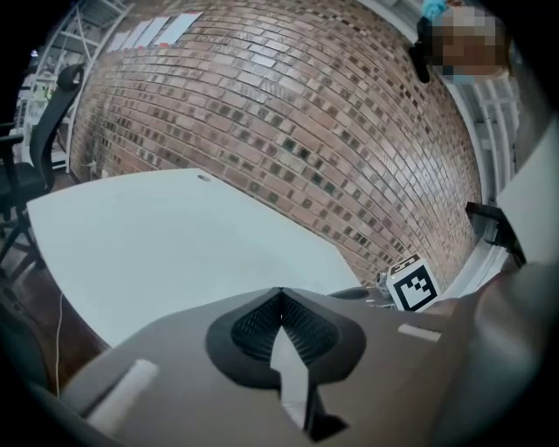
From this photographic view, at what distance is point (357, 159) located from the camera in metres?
0.54

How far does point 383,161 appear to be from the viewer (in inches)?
21.03

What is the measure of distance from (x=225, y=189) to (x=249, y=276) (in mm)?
397

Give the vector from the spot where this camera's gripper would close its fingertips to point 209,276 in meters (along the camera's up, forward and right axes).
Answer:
(-0.025, 0.060, -0.109)

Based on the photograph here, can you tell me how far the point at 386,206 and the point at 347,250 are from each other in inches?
13.62

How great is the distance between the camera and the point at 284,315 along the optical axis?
93 mm

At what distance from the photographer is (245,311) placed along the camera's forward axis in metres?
0.06

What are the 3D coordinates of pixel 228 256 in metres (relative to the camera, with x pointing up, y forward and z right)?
(-0.061, 0.227, -0.092)

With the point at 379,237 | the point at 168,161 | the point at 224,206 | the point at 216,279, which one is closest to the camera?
the point at 216,279

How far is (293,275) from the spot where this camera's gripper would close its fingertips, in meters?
0.19

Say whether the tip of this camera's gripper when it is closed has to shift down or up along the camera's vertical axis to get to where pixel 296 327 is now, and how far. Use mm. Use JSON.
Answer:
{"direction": "down", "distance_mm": 21}

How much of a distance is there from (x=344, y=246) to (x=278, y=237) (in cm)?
50.8

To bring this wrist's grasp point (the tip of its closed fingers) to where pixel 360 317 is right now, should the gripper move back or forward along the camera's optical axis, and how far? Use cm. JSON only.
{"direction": "back", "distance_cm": 5.7}

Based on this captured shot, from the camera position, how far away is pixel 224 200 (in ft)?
1.35

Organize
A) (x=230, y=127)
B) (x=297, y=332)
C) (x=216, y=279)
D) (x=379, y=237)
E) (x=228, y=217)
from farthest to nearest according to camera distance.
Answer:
(x=379, y=237) > (x=230, y=127) > (x=228, y=217) > (x=216, y=279) > (x=297, y=332)

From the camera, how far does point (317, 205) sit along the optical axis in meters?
0.63

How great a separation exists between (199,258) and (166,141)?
2.365 feet

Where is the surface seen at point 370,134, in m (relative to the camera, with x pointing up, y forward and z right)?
(0.433, 0.487, 0.448)

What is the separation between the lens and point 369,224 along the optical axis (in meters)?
0.67

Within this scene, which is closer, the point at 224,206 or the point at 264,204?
the point at 224,206

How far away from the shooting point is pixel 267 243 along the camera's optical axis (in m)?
0.34

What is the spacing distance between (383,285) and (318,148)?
562 millimetres

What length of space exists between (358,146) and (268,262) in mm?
648

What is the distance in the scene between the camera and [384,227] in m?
0.67

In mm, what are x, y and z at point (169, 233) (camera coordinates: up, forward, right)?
(-18, 183, -182)

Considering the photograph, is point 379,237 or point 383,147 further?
point 379,237

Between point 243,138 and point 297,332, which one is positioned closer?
point 297,332
